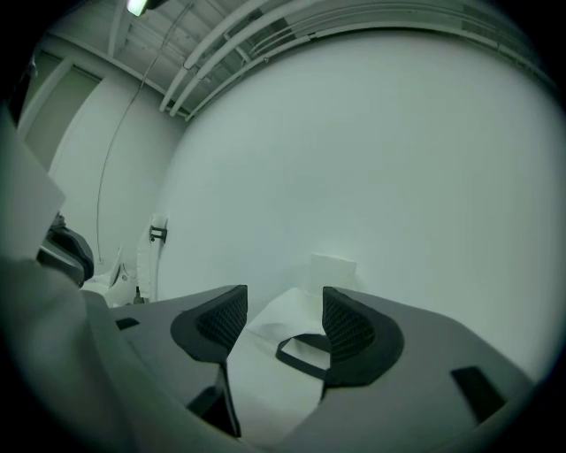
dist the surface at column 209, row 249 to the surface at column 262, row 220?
0.255 m

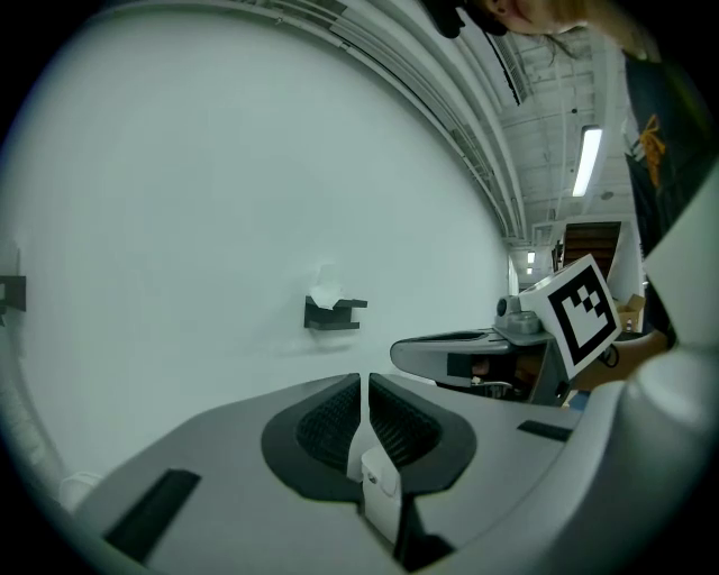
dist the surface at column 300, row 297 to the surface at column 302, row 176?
0.391 m

